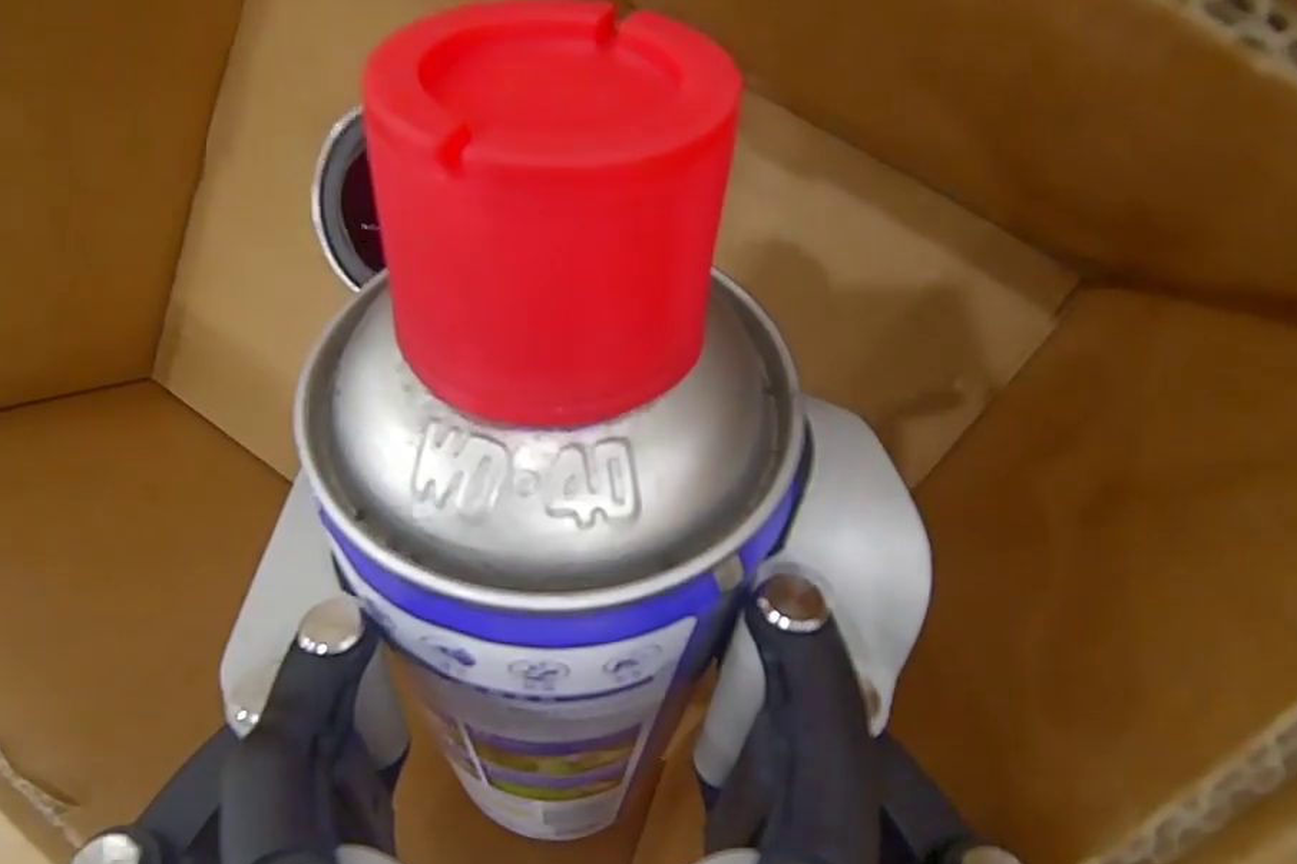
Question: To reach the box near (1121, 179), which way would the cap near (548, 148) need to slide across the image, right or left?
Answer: right

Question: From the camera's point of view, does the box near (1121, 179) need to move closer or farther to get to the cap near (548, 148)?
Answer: closer

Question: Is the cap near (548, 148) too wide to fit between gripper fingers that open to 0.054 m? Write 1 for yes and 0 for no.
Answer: 0

